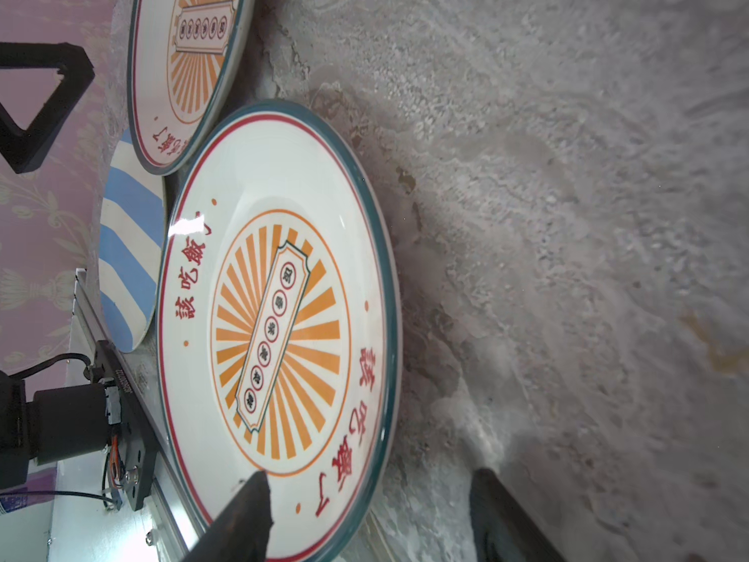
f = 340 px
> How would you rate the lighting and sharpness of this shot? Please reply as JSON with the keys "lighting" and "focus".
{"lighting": "soft and fairly dim, with a small bright reflection", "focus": "mostly sharp, with the nearest gripper tips blurred"}
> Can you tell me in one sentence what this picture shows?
A tilted close-up shows two white plates with orange sunburst designs and red Chinese characters, plus a blue-and-white striped item, on a mottled grey surface with dark gripper tips at the bottom edge.
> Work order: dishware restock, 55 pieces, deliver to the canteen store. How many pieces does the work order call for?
55 pieces
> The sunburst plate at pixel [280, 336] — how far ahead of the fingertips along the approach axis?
Estimated 8.2 centimeters.
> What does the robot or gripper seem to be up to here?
It seems to be reaching toward dishes on a grey surface, perhaps to pick one up.
